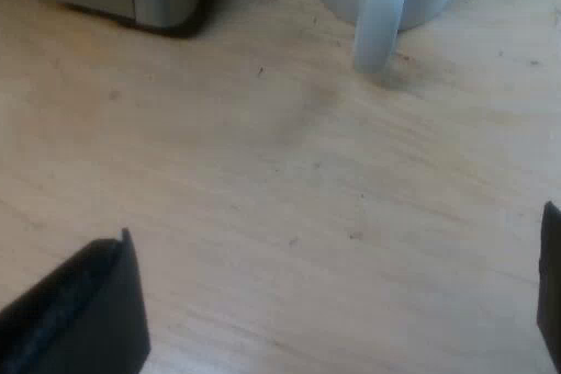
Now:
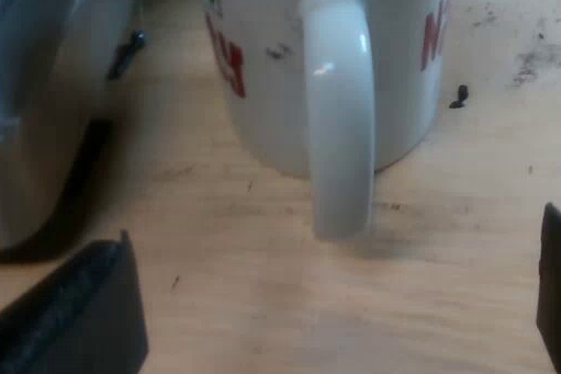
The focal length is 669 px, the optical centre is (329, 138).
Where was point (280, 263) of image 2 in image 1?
[325, 77]
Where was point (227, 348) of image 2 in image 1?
[286, 119]
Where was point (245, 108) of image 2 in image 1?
out of view
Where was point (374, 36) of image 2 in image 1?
out of view
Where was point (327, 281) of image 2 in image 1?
[352, 94]
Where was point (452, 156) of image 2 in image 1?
[452, 31]
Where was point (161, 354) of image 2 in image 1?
[247, 113]
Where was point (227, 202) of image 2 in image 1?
[298, 29]
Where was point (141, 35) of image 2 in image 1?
out of view
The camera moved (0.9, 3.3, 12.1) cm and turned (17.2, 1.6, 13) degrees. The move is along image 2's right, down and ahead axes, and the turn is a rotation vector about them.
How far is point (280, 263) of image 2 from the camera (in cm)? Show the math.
In image 1: (325, 77)
Lens distortion: small
With the camera's turn undone = (325, 77) rotated by (-17.2, -1.6, -13) degrees = (315, 283)
Shift in x = 315 - 280 = 35 px
Pixels from centre = 315 - 329 = -14 px
Depth = (focal length * move right - pixels from centre * move ahead) / shift = (669 * 0.9 - (-14) * 12.1) / 35 = (602.1 - (-169.4)) / 35 = 771.5 / 35 = 22.0 cm
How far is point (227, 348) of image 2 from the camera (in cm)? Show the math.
In image 1: (286, 119)
Lens distortion: small
With the camera's turn undone = (286, 119) rotated by (-17.2, -1.6, -13) degrees = (285, 336)
Shift in x = 285 - 227 = 58 px
Pixels from centre = 285 - 329 = -44 px
Depth = (focal length * move right - pixels from centre * move ahead) / shift = (669 * 0.9 - (-44) * 12.1) / 58 = (602.1 - (-532.4)) / 58 = 1134.5 / 58 = 19.6 cm
